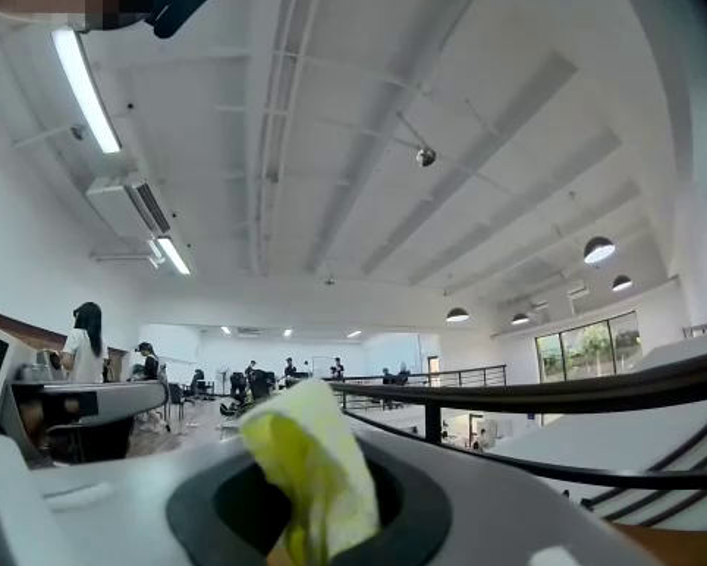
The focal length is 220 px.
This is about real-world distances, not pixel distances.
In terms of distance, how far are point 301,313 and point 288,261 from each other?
1.265 metres

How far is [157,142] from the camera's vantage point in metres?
1.916

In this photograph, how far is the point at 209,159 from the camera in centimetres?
238.5

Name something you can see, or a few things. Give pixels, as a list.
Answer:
- cloth (310,480)

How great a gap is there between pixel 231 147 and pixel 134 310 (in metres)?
4.579

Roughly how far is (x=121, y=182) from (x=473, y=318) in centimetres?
846.7

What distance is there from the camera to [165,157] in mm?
2119

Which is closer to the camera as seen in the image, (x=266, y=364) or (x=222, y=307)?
(x=222, y=307)

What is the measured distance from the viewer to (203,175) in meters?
2.567

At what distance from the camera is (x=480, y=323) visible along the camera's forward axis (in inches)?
270.34

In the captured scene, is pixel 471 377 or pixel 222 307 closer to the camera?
pixel 222 307

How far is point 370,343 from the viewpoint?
20.172 ft

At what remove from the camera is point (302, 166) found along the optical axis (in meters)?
2.920

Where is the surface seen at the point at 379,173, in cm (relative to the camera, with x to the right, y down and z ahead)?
(40.9, -161.5, 324.6)

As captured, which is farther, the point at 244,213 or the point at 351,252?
the point at 351,252

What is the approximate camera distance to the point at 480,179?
338.7cm

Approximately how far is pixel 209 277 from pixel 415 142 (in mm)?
4923

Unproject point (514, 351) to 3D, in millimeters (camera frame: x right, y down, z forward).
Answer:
(5552, 2114, 6794)
